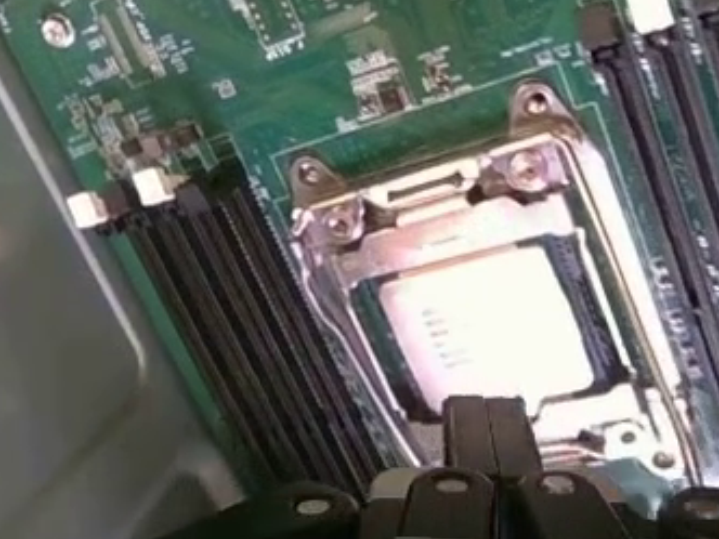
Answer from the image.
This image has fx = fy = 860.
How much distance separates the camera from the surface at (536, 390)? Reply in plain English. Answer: 20.0 cm.
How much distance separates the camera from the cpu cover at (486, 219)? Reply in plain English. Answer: 18.3 cm.
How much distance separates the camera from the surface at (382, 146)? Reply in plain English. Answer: 19.2 cm.
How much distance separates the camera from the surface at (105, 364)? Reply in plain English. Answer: 22.3 cm.
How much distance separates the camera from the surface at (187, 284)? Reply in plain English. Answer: 22.2 cm.
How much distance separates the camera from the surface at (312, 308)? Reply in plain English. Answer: 21.8 cm.
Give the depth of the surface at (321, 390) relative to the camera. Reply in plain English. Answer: The camera is 22.6 cm from the surface at (321, 390).
